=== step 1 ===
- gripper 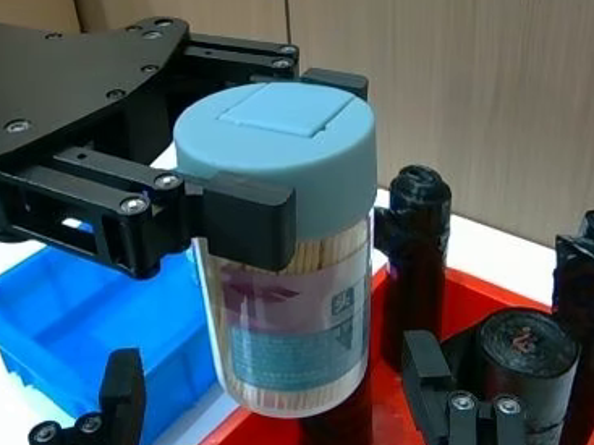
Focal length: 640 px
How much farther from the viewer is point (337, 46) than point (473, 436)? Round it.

52 cm

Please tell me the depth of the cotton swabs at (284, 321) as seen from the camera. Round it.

16 cm

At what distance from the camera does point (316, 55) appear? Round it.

68 cm

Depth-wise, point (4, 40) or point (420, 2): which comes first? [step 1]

point (4, 40)

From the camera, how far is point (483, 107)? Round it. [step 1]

58 cm

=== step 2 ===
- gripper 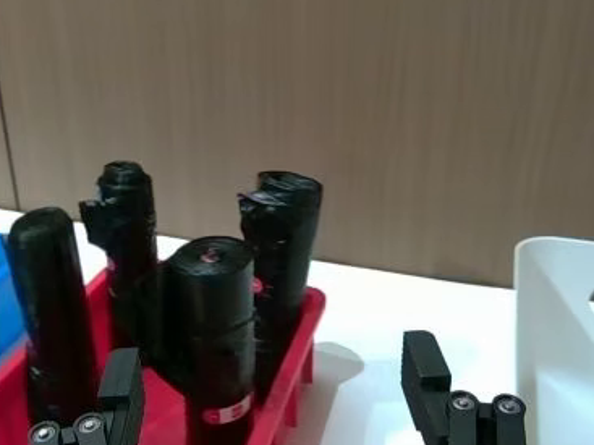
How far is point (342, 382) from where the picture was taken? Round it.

50 cm

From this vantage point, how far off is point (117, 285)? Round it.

47 cm

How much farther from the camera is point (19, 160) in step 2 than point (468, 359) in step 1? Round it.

40 cm

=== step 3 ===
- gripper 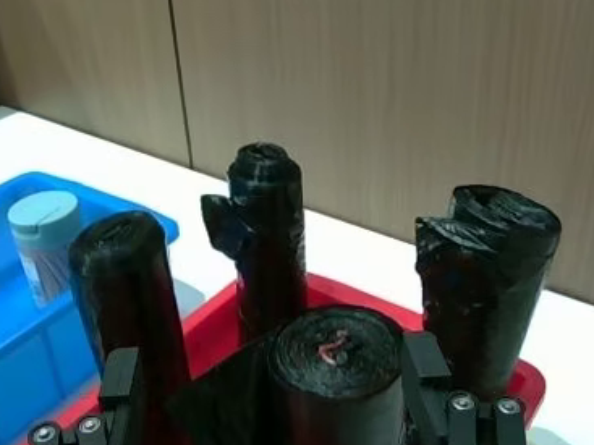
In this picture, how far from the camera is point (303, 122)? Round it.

56 cm

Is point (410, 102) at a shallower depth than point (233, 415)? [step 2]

no

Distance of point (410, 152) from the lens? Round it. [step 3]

51 cm

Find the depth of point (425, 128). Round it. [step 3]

49 cm

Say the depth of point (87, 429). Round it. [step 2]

14 cm

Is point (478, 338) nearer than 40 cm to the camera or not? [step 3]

yes

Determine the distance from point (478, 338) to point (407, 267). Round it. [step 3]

25 cm

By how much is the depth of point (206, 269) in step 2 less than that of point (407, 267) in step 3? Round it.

20 cm

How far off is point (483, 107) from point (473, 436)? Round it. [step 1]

49 cm

